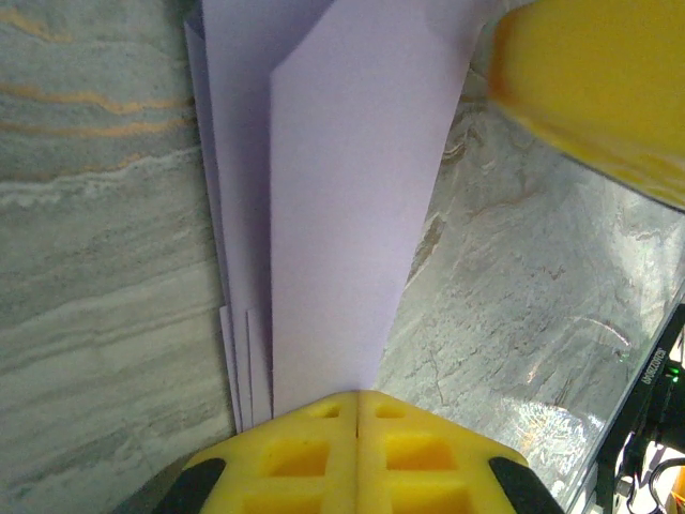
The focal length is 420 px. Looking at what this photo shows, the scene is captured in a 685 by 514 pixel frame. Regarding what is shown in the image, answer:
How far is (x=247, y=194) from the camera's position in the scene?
0.07m

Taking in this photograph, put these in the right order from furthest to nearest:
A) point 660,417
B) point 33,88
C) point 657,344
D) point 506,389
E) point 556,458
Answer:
point 657,344
point 660,417
point 556,458
point 506,389
point 33,88

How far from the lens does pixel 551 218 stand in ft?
0.50

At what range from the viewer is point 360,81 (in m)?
0.08

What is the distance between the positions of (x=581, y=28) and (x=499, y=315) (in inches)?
3.64

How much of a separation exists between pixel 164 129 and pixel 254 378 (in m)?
0.04

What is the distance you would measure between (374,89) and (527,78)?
0.03 metres

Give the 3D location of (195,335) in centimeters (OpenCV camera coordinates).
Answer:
(-2.4, 1.2, 6.7)

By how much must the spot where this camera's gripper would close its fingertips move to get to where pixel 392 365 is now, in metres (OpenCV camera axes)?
(0.010, -0.009, 0.010)

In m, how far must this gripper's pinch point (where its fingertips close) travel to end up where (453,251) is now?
0.05

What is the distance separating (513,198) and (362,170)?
67mm

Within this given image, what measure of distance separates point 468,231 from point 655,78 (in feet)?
0.20

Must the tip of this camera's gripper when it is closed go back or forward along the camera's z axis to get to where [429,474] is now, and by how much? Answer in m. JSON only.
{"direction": "back", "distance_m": 0.034}

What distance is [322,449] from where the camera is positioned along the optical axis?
70 millimetres

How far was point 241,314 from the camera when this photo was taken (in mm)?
71

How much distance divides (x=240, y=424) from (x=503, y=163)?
0.320ft

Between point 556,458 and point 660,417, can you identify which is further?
point 660,417

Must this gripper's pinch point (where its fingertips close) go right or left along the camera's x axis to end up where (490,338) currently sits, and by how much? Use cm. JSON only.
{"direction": "right", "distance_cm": 4.5}

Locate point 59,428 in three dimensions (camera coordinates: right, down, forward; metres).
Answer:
(-0.039, 0.023, 0.056)

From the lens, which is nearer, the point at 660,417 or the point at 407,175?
the point at 407,175

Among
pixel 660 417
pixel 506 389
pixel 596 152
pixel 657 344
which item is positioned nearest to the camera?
pixel 596 152

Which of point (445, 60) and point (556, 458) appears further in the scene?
point (556, 458)

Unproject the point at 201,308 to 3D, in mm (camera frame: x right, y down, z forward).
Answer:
(-23, 8, 66)

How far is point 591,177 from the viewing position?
170 millimetres

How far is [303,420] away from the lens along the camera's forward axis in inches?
3.00

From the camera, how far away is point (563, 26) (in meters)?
0.06

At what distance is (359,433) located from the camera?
0.07m
